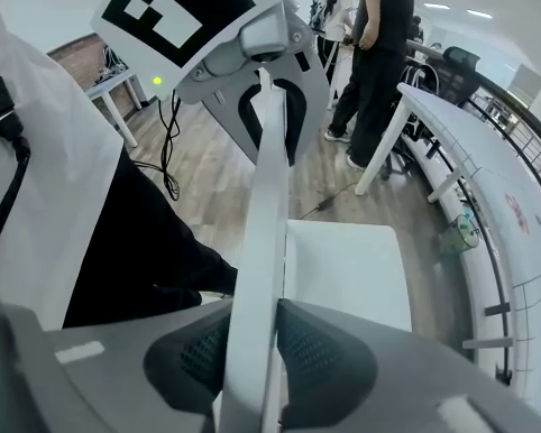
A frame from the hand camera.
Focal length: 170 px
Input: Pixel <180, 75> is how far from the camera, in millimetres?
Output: Approximately 81 millimetres.
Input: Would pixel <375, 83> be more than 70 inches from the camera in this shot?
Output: No.
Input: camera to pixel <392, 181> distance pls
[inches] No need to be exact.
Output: Approximately 50 inches.
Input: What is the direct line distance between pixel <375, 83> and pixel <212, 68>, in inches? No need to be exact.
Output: Approximately 49 inches.
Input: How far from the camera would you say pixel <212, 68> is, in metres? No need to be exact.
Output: Approximately 0.10 metres.
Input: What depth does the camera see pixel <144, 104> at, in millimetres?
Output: Approximately 2165 millimetres.
